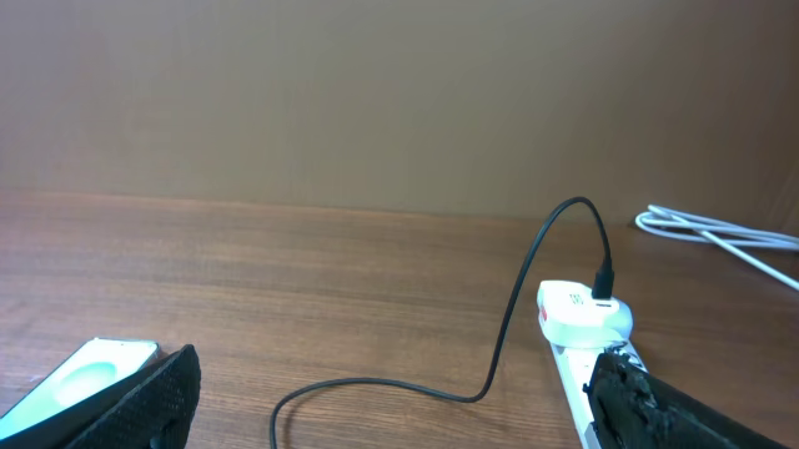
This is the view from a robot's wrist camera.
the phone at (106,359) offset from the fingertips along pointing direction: 18.1 cm
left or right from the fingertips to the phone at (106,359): left
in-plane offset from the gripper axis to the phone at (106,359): 24.0 cm to the left, 16.9 cm down
